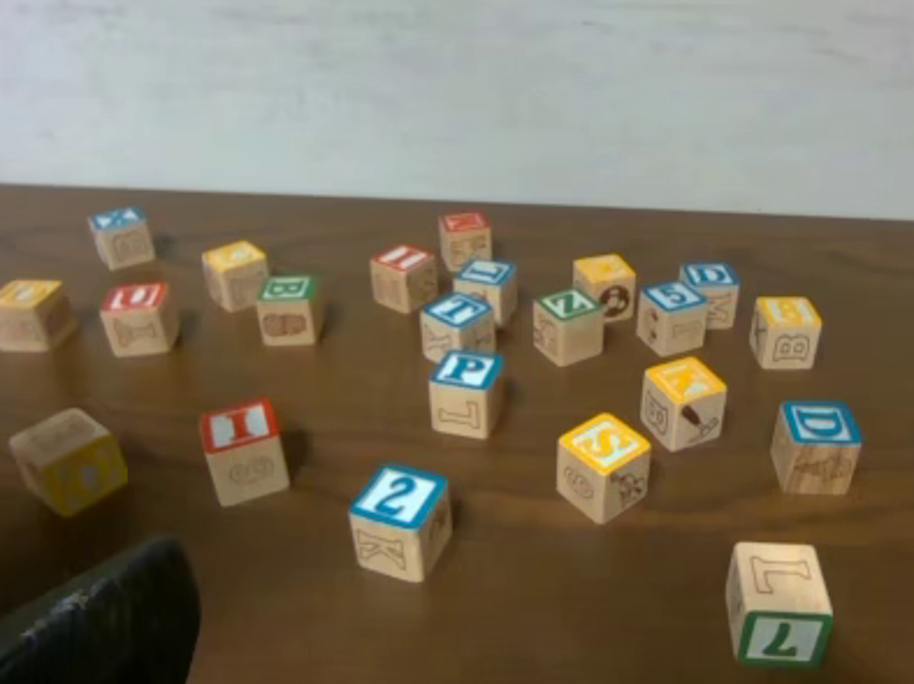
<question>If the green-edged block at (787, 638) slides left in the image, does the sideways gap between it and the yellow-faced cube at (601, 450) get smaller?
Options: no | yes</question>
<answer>yes</answer>
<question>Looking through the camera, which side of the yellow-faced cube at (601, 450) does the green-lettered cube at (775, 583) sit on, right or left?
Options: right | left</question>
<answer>right</answer>
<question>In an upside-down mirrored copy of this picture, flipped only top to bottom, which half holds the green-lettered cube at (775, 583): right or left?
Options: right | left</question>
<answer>right</answer>
